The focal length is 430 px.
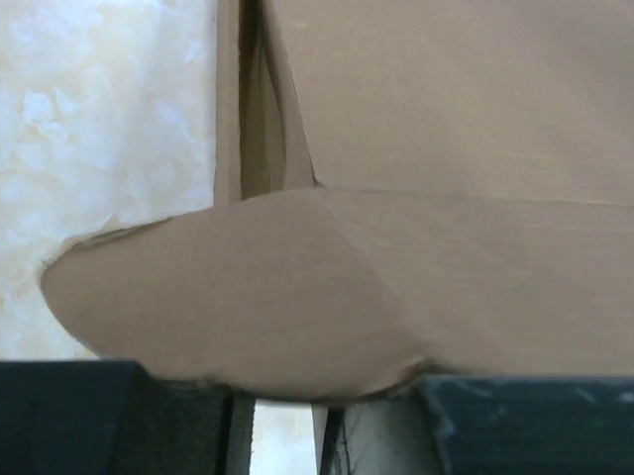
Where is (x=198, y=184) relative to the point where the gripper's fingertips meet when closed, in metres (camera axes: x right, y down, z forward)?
(-0.053, -0.048, 0.078)

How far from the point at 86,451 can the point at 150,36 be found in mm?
248

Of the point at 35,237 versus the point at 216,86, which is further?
the point at 216,86

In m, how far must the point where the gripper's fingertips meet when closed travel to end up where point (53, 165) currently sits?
0.14

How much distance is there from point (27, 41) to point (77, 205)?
8.9cm

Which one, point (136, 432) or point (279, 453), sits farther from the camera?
point (279, 453)

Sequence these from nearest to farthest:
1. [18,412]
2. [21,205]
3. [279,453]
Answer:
[18,412] → [21,205] → [279,453]

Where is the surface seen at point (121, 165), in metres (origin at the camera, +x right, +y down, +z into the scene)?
(-0.101, -0.037, 0.214)

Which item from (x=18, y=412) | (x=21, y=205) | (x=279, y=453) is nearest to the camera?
(x=18, y=412)

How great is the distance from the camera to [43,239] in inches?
7.72

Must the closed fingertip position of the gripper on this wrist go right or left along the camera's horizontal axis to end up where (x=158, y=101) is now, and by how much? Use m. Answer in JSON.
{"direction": "left", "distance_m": 0.074}

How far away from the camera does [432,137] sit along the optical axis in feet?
0.48

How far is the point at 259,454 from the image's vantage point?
21.7 cm

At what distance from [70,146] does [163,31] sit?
84 mm

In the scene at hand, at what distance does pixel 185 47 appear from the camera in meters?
0.23

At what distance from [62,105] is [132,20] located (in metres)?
0.06

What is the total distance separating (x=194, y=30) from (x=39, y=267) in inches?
6.04

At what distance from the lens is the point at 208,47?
24.0 centimetres

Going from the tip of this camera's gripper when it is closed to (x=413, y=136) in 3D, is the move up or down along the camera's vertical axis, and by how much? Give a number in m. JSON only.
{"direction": "up", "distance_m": 0.053}

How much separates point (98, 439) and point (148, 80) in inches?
9.07

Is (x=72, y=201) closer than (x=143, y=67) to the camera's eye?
Yes

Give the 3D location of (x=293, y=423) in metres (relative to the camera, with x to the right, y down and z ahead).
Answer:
(-0.013, 0.099, 0.226)

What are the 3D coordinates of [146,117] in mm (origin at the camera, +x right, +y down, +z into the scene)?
(-91, -64, 222)

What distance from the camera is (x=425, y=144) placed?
143mm

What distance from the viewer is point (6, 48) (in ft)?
0.66

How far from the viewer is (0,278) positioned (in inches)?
7.38

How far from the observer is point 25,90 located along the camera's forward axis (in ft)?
0.66
